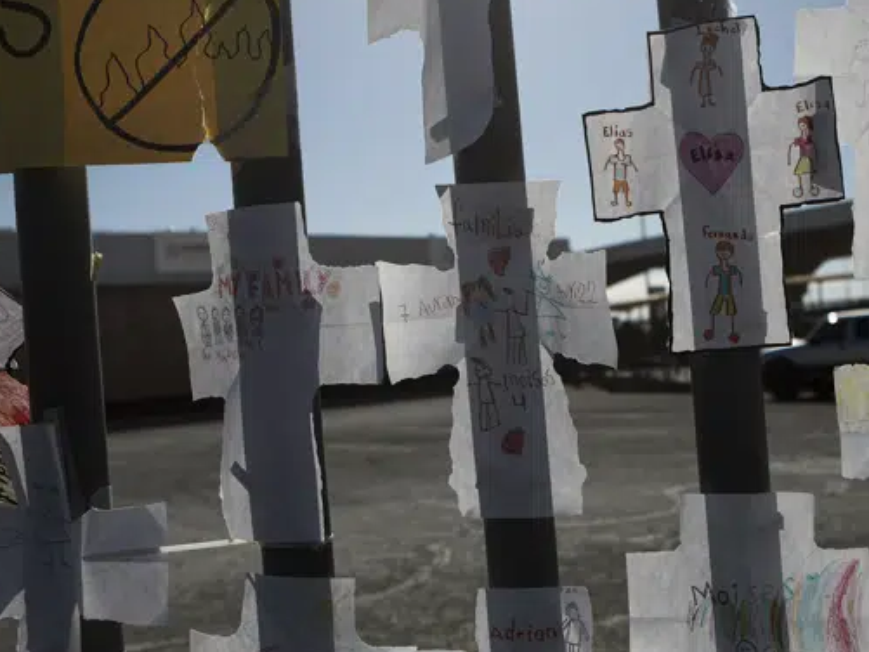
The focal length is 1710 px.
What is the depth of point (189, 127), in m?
1.370
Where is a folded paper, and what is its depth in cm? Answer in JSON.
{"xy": [54, 585], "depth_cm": 140.9}
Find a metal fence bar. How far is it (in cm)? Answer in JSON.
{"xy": [722, 370], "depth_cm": 140.0}
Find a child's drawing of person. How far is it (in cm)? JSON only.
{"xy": [724, 292], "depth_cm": 140.3}
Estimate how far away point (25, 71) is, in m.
1.355
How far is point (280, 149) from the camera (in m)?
1.364
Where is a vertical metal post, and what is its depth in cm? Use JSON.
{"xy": [503, 160], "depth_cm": 138.2}
